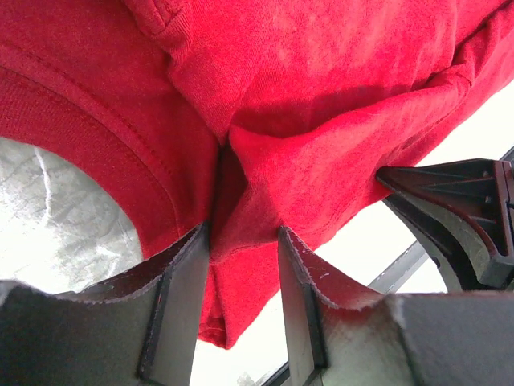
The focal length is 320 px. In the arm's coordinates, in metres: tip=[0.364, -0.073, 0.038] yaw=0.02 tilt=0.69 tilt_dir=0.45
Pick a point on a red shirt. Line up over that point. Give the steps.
Red shirt: pixel (250, 116)
Spot straight below the gripper: (242, 231)
Offset right in the image ≈ 0.019 m
Offset up in the image ≈ 0.047 m
Image right, in the arm's axes = (cos(yaw), sin(yaw)) = (cos(0.02), sin(0.02)) = (1.000, 0.020)
Image up, in the arm's axes = (-sin(yaw), cos(yaw)) = (-0.020, 1.000)
Move = offset right * image right + offset up * image up = 0.019 * (1.000, 0.020) + 0.047 * (-0.020, 1.000) = (0.018, 0.047) m
Target = tip + move = (0.364, -0.073) + (0.018, 0.047) = (0.382, -0.026) m
Length of the move = sqrt(0.018^2 + 0.047^2) = 0.050 m
Already lined up (within 0.02 m)? 0.050 >= 0.02, so no
